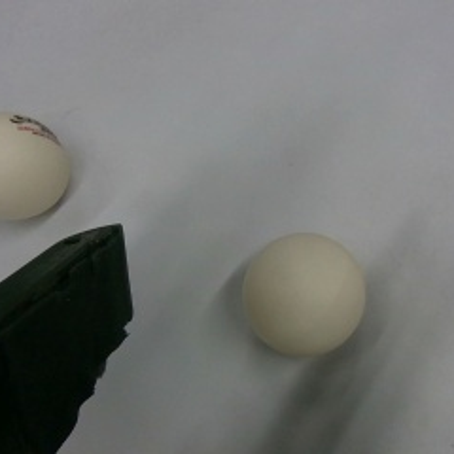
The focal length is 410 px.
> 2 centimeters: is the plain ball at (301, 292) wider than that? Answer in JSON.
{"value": true}
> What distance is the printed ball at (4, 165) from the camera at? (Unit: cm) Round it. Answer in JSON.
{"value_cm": 14}
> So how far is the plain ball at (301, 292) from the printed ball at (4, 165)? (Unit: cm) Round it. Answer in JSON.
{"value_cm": 11}
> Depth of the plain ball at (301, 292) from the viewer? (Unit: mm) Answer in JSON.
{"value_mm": 118}
